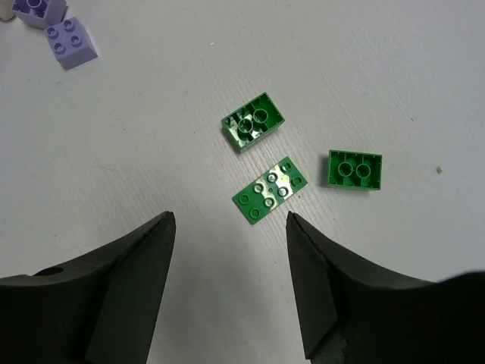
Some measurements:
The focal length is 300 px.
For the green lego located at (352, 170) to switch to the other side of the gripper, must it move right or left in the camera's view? Left
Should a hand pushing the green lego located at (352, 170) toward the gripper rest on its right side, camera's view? Yes
